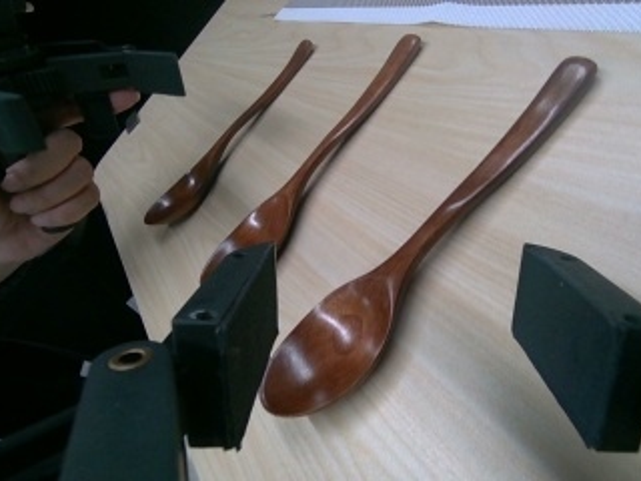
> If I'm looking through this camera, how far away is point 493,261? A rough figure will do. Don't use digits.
fifteen centimetres
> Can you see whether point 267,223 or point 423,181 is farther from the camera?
point 267,223
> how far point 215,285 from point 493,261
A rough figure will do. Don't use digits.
eleven centimetres
